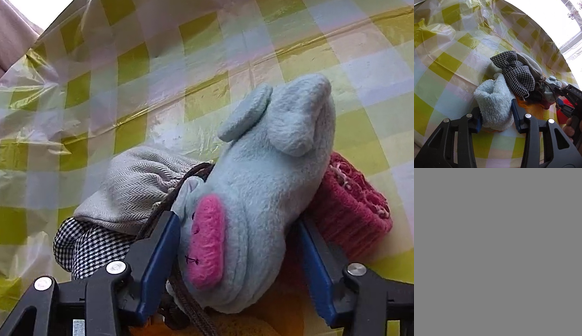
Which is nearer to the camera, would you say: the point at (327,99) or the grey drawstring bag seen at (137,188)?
the point at (327,99)

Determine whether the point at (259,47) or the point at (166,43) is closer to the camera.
the point at (259,47)

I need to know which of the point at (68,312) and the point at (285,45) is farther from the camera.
the point at (285,45)

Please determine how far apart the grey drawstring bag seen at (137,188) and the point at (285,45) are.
20.8 centimeters

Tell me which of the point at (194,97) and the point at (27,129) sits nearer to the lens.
the point at (194,97)

